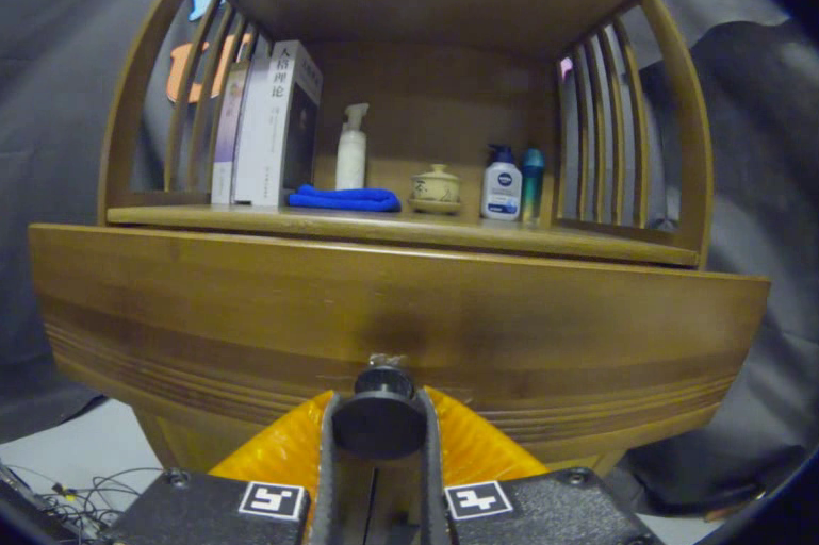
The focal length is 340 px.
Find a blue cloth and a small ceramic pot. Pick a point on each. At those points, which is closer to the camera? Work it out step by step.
Blue cloth: at (367, 199), depth ≈ 42.6 cm
Small ceramic pot: at (433, 183), depth ≈ 48.0 cm
Comparison: 42.6 < 48.0
Closer to the camera: blue cloth
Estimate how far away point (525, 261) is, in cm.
13.8
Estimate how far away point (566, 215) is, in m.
0.509
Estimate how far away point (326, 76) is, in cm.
52.3
